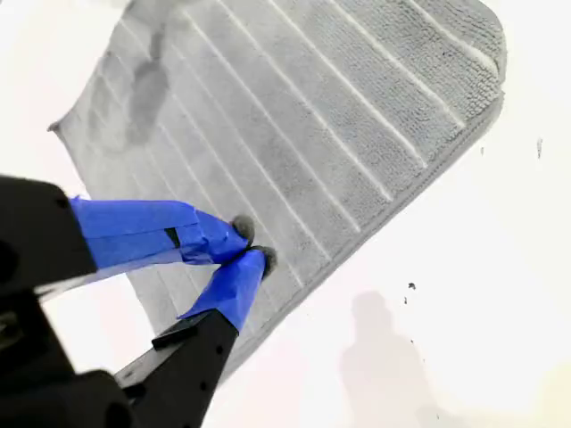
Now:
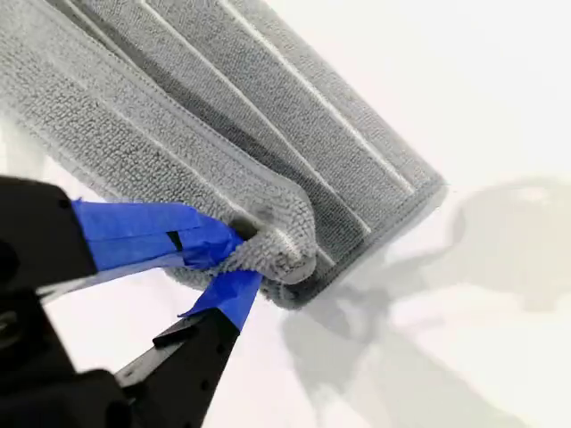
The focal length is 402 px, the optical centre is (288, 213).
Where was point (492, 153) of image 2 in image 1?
[353, 318]
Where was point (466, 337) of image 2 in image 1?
out of view
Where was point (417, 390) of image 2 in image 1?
out of view
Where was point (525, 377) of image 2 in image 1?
out of view
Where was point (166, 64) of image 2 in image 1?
hidden
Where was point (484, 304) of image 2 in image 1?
out of view
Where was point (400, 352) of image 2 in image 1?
out of view
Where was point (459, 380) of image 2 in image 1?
out of view
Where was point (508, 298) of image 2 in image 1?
out of view
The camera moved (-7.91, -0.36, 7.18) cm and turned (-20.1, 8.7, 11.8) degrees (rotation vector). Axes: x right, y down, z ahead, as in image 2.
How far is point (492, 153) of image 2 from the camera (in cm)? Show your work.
Same point in image 1: (353, 318)
Lens distortion: small
Corrected for the turn = (353, 318) rotated by (20.1, -8.7, -11.8) degrees = (295, 166)
Shift in x = 295 - 492 = -197 px
Pixels from centre = 295 - 288 = 7 px
Depth = (focal length * move right - pixels from centre * move ahead) / shift = (402 * (-7.91) - 7 * 7.18) / (-197) = (-3179.82 - 50.26) / (-197) = -3230.08 / (-197) = 16.4 cm
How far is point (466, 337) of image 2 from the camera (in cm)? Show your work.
Same point in image 1: out of view, so can't triangulate
Depth by eye: about 19.3 cm
